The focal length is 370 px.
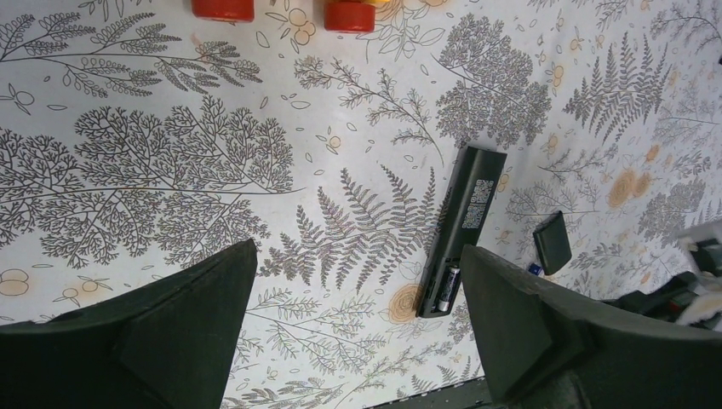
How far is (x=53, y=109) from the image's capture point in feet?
0.529

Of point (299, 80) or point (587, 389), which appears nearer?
point (587, 389)

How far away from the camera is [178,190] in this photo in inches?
7.78

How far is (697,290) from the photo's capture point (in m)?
0.257

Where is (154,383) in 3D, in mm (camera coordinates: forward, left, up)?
(80, 46, -38)

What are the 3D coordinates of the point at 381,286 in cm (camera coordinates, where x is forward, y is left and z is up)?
(29.3, -1.5, -6.2)

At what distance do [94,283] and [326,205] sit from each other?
0.448 feet

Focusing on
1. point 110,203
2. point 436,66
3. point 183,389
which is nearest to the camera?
point 183,389

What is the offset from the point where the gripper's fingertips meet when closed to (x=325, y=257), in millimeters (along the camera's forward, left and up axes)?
(109, 24, -16)

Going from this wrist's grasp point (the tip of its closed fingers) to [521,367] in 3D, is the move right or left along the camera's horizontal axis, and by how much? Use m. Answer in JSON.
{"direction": "right", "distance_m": 0.043}

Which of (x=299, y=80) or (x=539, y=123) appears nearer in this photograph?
(x=299, y=80)

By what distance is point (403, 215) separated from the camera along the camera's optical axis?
276 mm

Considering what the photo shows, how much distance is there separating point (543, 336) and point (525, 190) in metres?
0.277

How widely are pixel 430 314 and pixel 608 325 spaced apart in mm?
257

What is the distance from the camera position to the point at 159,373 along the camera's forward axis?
0.082m

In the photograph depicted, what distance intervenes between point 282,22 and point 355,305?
0.202 m

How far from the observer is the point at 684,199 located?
19.56 inches

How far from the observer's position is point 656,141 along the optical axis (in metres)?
0.409

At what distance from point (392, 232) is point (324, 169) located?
0.078 meters

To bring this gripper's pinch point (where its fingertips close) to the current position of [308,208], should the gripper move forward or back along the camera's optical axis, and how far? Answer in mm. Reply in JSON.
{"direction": "forward", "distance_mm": 88}

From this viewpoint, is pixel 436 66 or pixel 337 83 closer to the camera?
pixel 337 83

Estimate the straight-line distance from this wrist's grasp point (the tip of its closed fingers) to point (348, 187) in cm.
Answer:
10.2

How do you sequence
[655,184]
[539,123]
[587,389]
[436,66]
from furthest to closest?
[655,184]
[539,123]
[436,66]
[587,389]

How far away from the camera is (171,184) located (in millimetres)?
195

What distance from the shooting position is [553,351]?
7.8 cm

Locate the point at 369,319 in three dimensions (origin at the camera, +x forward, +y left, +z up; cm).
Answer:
(30.0, -0.6, -9.1)

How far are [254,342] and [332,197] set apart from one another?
0.117m
